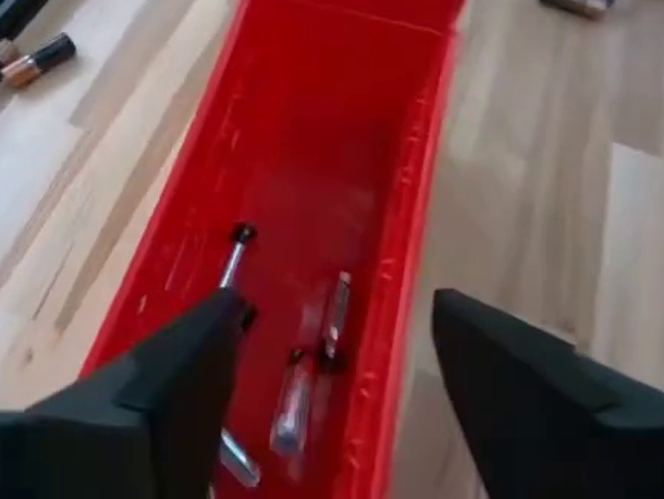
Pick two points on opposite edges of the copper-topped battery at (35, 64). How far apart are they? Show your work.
Actual size ~ 4.9 cm
Edges: (7, 81), (73, 43)
Size in the image = sqrt((73 - 7)**2 + (81 - 43)**2) = 76 px
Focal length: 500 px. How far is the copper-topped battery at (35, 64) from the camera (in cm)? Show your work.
Depth = focal length * actual size / size in the image = 500 * 4.9 / 76 = 32.2 cm
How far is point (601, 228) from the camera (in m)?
0.302
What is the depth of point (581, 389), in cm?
6.3
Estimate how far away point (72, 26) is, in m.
0.347
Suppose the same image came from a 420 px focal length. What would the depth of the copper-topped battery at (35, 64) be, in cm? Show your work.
Depth = focal length * actual size / size in the image = 420 * 4.9 / 76 = 27.1 cm
